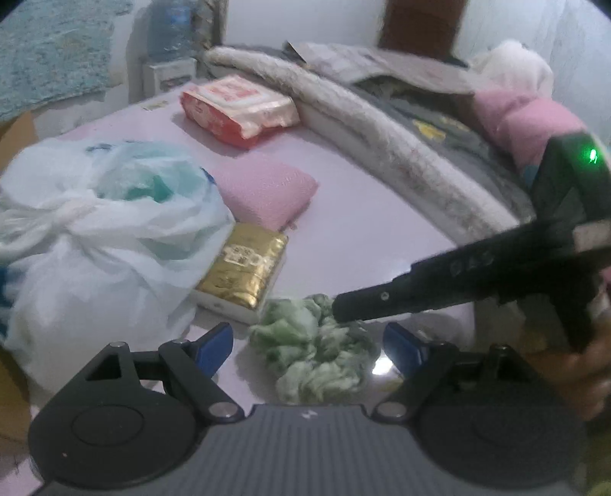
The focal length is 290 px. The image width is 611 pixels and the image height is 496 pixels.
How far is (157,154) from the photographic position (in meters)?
0.183

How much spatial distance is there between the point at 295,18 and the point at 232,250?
2.320 meters

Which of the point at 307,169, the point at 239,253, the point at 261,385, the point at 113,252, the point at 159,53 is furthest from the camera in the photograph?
the point at 159,53

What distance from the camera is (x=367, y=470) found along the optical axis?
1.68 inches

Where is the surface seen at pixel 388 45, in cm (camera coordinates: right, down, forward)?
(78.3, -213.6, 214.3)

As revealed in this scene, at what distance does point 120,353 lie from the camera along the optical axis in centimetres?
8.1

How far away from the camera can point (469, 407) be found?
0.185 feet

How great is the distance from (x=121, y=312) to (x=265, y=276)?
10.4 centimetres

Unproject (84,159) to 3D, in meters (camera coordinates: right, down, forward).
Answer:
(-0.156, -0.071, 0.143)

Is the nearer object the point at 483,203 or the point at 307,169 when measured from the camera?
the point at 483,203

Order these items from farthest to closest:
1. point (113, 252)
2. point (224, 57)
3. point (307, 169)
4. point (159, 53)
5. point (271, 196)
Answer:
point (159, 53) > point (224, 57) > point (307, 169) > point (271, 196) > point (113, 252)

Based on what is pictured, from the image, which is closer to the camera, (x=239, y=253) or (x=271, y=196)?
(x=239, y=253)

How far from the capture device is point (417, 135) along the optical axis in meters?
0.336

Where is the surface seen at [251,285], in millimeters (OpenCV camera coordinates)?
(-40, 17, 193)

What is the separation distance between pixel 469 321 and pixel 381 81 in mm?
494

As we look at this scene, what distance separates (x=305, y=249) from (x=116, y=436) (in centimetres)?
21.8

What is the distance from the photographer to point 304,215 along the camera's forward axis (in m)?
0.278

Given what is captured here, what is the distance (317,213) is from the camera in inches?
11.14

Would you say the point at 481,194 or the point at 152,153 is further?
the point at 481,194

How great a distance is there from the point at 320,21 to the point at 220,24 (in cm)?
94.9

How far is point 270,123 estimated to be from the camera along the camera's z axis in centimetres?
35.1

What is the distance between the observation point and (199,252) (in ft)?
0.602

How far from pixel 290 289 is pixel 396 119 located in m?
0.284
